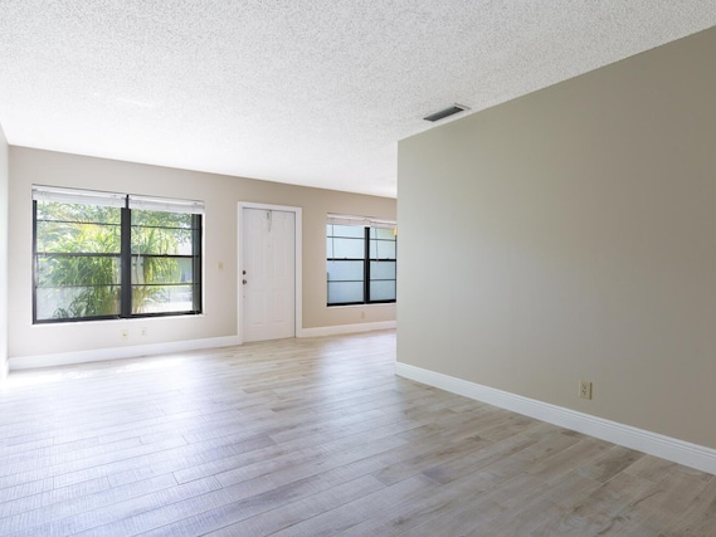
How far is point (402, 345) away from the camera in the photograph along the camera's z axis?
4411 mm

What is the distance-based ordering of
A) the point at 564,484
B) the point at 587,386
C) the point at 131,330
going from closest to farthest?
the point at 564,484 → the point at 587,386 → the point at 131,330

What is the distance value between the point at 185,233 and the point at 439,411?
4280 millimetres

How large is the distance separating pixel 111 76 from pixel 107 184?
2.61 metres

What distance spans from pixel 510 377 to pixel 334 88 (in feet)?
8.82

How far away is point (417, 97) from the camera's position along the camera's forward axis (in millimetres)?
3307

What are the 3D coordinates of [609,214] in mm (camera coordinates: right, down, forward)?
(1690, -363, 2798)

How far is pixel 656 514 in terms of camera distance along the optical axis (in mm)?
1977

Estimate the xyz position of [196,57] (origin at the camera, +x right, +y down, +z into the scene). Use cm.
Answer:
(-104, -137, 263)

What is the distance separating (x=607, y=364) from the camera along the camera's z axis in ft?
9.19

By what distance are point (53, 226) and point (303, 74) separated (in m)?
3.90

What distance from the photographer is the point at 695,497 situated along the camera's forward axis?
2.12m

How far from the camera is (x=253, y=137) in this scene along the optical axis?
4.23m

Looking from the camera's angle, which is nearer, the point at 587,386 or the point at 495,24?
the point at 495,24

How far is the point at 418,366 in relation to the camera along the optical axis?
4.21 metres

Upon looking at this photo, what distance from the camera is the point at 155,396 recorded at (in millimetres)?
3645

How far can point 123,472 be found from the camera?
7.54ft

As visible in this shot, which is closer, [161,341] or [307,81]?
[307,81]

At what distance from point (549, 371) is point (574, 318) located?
46cm

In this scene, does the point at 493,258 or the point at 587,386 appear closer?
the point at 587,386

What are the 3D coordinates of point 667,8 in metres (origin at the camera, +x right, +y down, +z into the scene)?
(1.62, -1.37, 2.19)

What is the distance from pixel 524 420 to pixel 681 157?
2.05 metres

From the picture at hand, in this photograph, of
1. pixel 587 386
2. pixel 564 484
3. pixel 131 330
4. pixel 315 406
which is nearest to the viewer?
pixel 564 484
